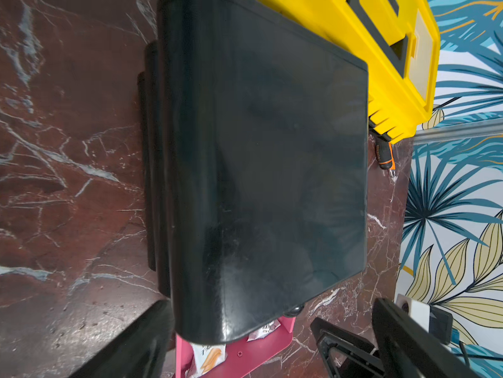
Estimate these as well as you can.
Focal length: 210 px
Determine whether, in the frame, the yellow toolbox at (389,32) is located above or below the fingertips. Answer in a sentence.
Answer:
In the frame, the yellow toolbox at (389,32) is above the fingertips.
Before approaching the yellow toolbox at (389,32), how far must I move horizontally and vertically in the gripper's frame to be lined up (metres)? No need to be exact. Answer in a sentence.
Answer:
The gripper should go 0.14 metres to the right and 0.13 metres up.
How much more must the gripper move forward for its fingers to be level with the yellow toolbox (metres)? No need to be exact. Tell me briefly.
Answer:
I'd say 0.24 metres.
